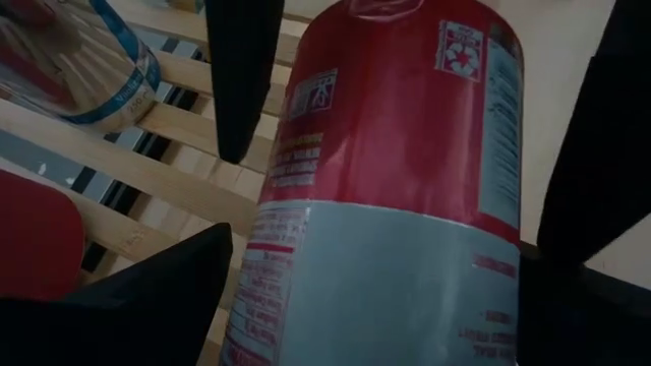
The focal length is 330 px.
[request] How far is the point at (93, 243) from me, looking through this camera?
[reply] about 5.7 in
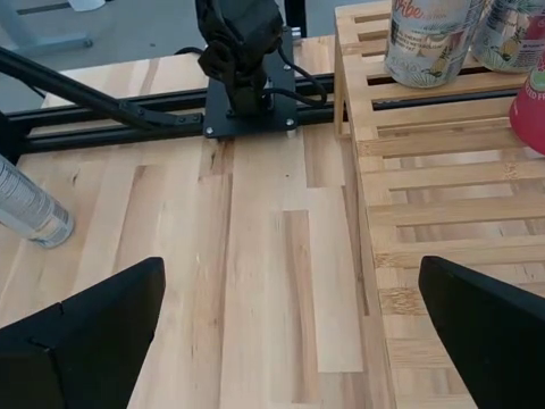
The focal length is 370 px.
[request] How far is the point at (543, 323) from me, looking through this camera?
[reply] about 2.6 in
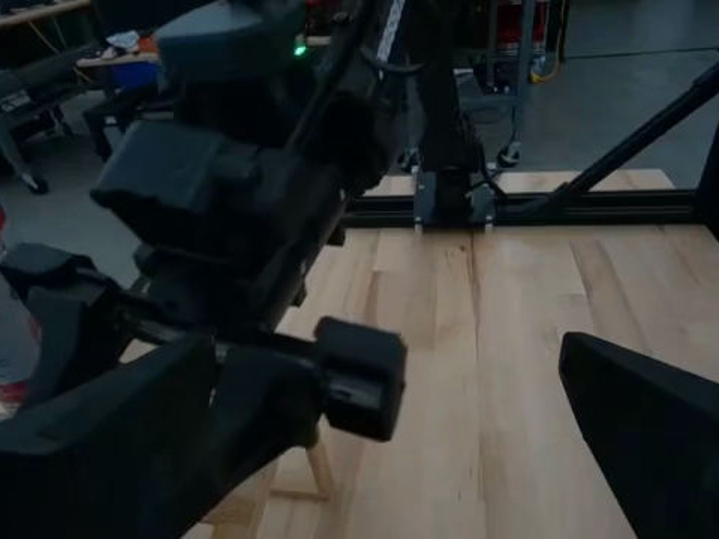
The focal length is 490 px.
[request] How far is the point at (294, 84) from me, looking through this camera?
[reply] about 8.3 in
